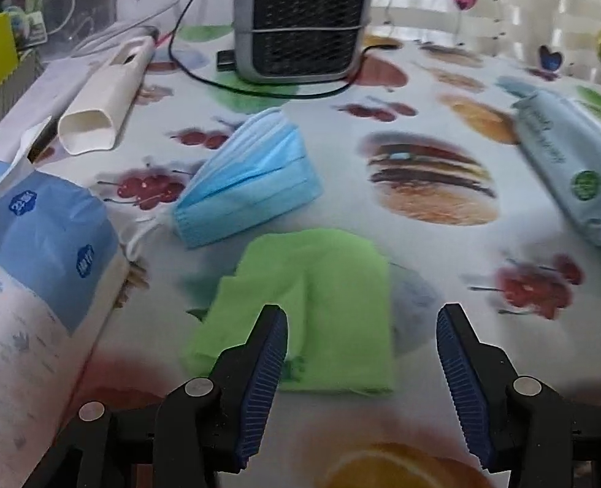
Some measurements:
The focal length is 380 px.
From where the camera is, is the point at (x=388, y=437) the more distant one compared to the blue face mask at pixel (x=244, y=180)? no
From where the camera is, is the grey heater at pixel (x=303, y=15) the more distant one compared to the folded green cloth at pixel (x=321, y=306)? yes
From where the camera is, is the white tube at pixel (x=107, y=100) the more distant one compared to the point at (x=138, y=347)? yes
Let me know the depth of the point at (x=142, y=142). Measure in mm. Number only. 261
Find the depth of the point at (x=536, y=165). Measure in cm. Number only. 26.6
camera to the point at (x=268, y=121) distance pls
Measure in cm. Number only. 19.4
